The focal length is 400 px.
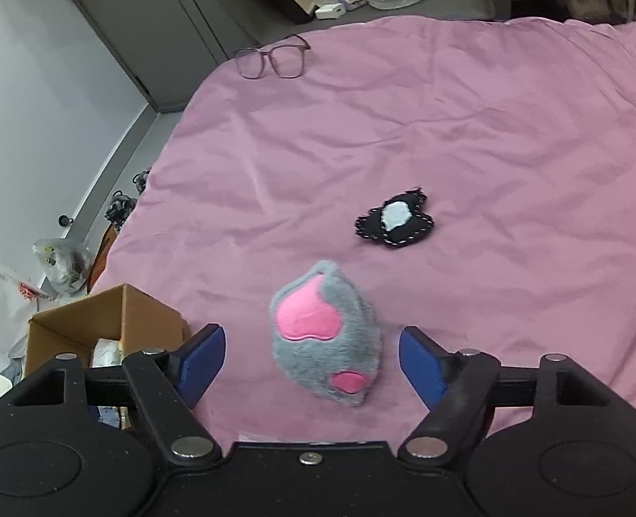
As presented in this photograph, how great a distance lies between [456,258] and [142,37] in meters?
1.446

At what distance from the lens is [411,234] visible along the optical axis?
33.0 cm

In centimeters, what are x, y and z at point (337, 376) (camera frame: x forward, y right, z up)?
(25.5, 1.3, -7.8)

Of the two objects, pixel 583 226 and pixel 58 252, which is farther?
pixel 58 252

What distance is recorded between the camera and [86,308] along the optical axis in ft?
1.078

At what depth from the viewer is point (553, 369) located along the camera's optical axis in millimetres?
81

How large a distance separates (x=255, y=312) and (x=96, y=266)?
1.081 meters

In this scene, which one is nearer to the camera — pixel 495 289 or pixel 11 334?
pixel 495 289

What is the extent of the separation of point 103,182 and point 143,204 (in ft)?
3.521

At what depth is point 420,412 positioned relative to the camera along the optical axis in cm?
26.1

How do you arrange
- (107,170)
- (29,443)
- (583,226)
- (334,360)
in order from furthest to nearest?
(107,170) → (583,226) → (334,360) → (29,443)

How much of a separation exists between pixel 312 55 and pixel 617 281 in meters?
0.478

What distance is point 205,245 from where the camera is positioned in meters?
0.424

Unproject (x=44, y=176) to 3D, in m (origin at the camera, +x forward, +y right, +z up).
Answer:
(1.161, -0.979, 0.278)

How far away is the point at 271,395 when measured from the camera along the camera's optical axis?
1.034 feet

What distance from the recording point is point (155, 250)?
1.470 feet

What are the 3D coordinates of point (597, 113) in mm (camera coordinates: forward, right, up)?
(313, 285, 142)

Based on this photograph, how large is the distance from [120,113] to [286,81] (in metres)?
1.229

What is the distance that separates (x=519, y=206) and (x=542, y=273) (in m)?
0.067

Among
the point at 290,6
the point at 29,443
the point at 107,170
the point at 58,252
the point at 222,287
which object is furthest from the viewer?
the point at 107,170

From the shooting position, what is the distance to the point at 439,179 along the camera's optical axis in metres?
0.355

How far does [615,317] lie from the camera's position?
0.229m

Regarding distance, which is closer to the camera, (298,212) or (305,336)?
(305,336)
